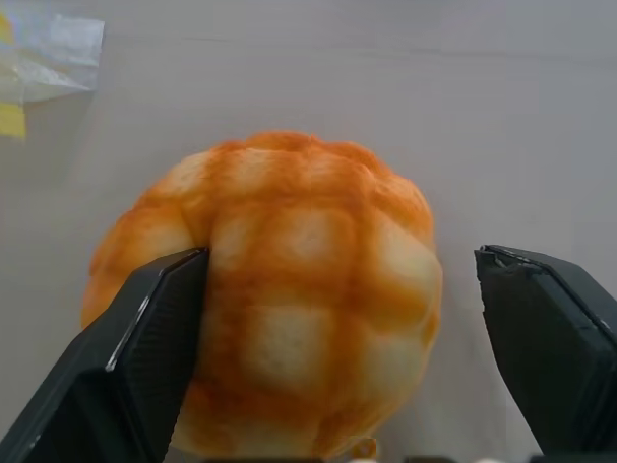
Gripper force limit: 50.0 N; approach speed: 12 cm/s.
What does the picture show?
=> A round, golden-brown bun-like item with a criss-cross pattern sits on a pale surface between two dark gripper fingers.
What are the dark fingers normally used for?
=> Gripping and picking up objects
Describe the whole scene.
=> Two dark gripper fingers reach in from the lower left and lower right over a plain greyish surface. Between them is a rounded orange-brown and cream item that looks like a bun, partly covered by the left finger. A piece of clear and yellow plastic-like material is at the top left.
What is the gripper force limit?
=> 50.0 N
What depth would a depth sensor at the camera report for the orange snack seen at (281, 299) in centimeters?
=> About 7.9 centimetres.
